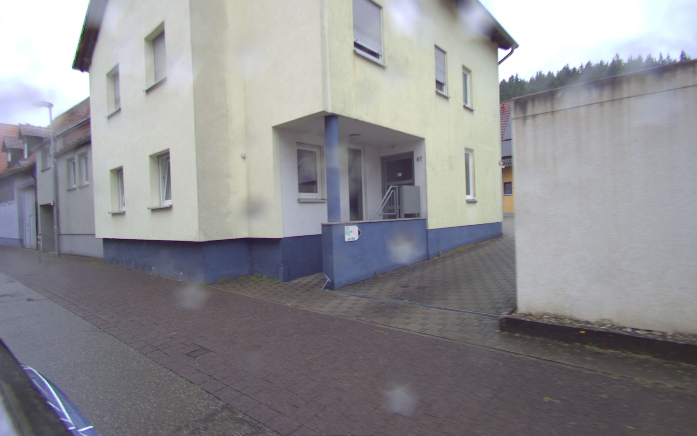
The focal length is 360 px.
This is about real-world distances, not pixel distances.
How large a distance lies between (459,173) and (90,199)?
13.5 m

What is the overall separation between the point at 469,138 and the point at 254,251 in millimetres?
7348

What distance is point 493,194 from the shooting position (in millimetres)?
12586

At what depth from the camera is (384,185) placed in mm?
10214

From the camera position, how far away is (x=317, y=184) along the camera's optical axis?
8.60 meters

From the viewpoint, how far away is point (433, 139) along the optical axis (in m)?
9.47

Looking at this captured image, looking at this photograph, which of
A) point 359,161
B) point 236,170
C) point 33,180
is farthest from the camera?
point 33,180

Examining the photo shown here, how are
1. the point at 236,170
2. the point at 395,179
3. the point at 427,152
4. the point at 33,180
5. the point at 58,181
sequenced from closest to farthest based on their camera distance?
the point at 236,170
the point at 427,152
the point at 395,179
the point at 58,181
the point at 33,180

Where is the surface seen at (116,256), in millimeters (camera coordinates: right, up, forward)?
(-6909, -1167, 11031)

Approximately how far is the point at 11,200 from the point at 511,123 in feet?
98.5

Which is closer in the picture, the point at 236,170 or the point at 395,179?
the point at 236,170

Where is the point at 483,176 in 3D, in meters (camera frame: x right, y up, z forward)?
(4.62, 1.29, 11.94)

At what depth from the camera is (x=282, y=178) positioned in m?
7.54

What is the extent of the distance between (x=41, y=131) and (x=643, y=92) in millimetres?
31053

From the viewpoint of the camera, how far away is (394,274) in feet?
26.0

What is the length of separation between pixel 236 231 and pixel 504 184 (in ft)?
33.2

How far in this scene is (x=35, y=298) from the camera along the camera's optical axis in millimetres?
7390

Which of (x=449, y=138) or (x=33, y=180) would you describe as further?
(x=33, y=180)

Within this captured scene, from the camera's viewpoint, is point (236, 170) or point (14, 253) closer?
point (236, 170)

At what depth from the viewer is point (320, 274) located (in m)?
8.26

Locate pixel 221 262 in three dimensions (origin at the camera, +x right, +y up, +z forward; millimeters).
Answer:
(-2603, -940, 7737)

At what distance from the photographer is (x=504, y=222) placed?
13373 millimetres

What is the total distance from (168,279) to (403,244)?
551cm
